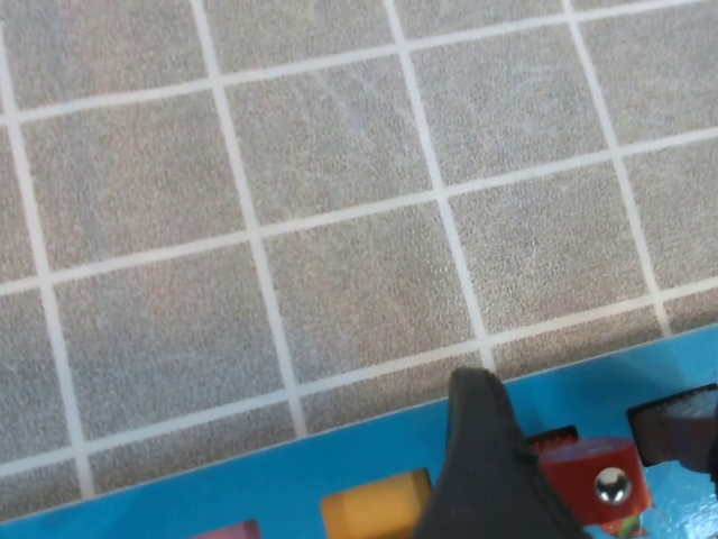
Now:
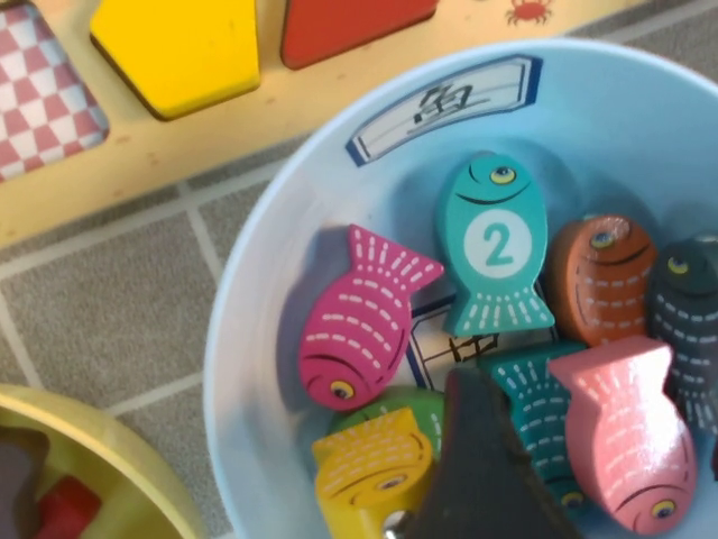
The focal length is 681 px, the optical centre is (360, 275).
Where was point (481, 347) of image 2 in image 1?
out of view
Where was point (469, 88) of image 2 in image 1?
out of view
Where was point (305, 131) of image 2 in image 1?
out of view
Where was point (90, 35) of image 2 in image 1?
out of view
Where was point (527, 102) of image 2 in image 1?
out of view
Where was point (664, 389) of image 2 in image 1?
out of view
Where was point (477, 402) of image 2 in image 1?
on the gripper
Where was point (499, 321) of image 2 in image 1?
out of view
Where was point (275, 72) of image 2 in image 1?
out of view
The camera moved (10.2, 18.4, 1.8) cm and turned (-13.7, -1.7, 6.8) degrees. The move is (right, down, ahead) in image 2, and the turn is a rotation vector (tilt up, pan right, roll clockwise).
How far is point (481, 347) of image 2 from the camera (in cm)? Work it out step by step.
In image 1: out of view, so can't triangulate
Depth by eye ≈ 16.4 cm
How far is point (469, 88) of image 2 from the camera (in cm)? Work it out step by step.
In image 1: out of view, so can't triangulate
Depth by eye ≈ 12.8 cm
